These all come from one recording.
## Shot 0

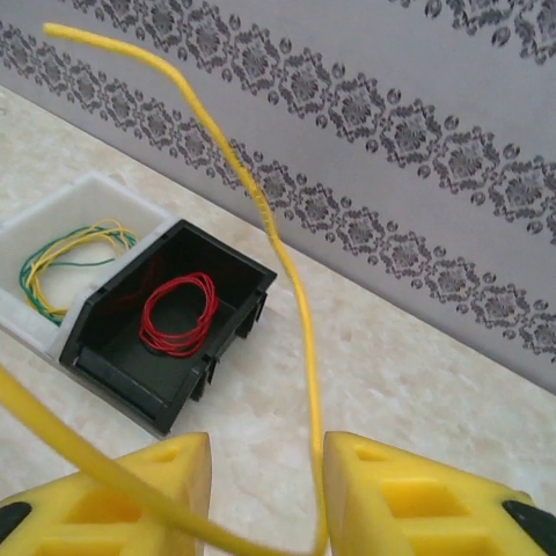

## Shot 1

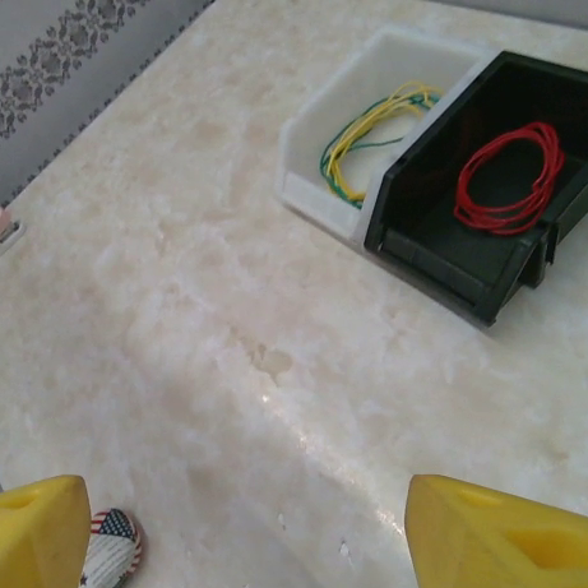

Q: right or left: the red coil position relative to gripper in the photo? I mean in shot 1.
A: right
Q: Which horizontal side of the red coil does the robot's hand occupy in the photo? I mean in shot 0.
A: right
